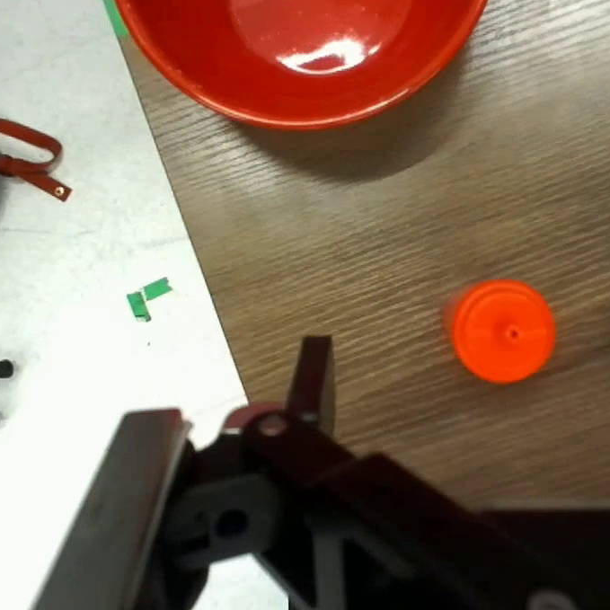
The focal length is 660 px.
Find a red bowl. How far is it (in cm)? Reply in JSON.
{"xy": [299, 45], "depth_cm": 31.3}
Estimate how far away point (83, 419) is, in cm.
102.1
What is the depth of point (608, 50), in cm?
30.7
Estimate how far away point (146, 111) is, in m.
0.31
